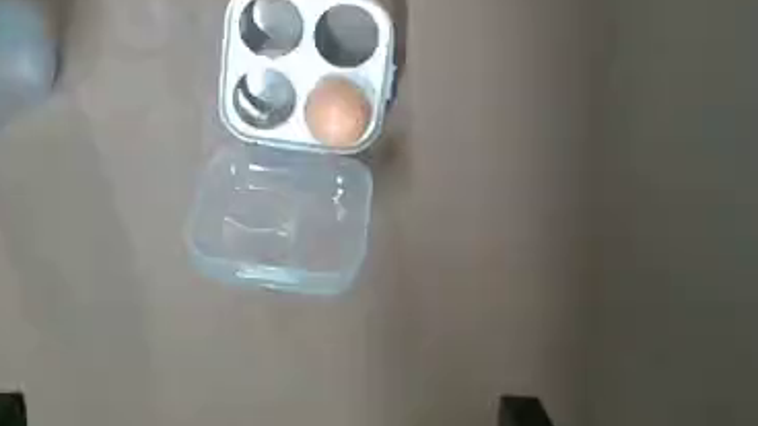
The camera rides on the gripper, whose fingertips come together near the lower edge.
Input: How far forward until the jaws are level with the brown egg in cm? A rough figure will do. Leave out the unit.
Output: 34
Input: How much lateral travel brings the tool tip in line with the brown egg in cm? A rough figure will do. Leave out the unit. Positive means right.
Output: 2
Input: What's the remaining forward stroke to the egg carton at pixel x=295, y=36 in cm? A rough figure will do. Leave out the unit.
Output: 37
